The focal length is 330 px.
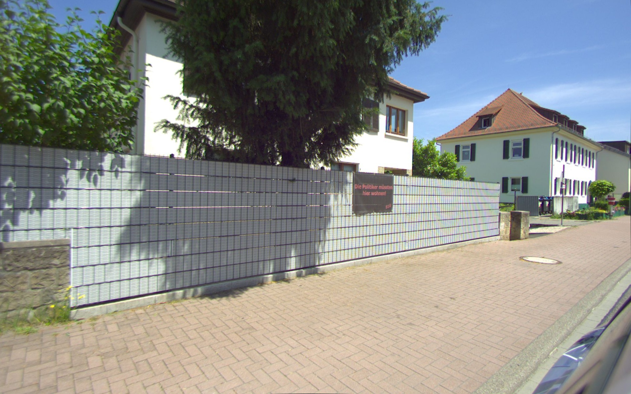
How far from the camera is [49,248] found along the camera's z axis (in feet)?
10.8

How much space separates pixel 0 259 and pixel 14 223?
1.10 ft

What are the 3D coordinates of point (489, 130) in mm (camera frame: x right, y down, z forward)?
(18465, -6241, 33725)

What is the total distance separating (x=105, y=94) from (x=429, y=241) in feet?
22.7

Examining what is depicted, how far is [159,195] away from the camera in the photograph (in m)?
4.02

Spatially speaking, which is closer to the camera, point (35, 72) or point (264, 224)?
point (35, 72)

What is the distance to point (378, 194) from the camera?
21.5 ft

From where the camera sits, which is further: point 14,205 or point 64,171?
point 64,171

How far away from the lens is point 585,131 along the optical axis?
39.7m

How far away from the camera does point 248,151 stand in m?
4.98

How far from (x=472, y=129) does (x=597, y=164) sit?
18.9 m

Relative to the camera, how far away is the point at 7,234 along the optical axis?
3.10 meters

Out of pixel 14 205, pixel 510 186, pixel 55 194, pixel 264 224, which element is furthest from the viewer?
pixel 510 186

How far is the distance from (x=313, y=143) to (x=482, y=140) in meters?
34.7

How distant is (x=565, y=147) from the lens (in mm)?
31820

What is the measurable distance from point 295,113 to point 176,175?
1.70m

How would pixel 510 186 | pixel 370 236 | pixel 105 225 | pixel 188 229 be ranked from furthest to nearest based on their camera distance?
pixel 510 186, pixel 370 236, pixel 188 229, pixel 105 225

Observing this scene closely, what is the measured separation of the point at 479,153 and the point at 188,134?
36.5m

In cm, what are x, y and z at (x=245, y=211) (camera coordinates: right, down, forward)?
(-95, 26, 474)

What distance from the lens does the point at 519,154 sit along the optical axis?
32178mm

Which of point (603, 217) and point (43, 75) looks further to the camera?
point (603, 217)

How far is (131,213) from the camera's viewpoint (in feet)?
12.4

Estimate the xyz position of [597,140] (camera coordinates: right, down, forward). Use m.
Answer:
(38.52, -6.89, 43.88)
